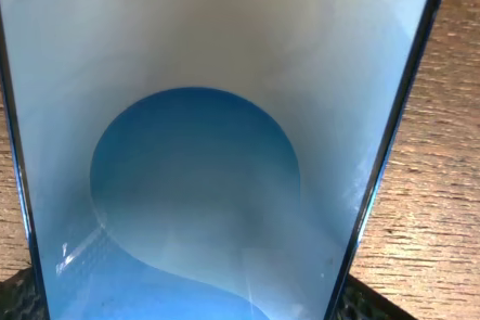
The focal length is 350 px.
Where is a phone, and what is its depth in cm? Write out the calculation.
Pixel: (207, 84)
Edges: (15, 164), (384, 164)
Span in pixels = 384 − 15 = 369 px
True span ≈ 7.9 cm
Distance = focal length × true span ÷ span in pixels = 350 × 7.9 ÷ 369 = 7.5 cm
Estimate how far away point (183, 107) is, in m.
0.070
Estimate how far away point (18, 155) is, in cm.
7.2
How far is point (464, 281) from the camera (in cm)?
9.5
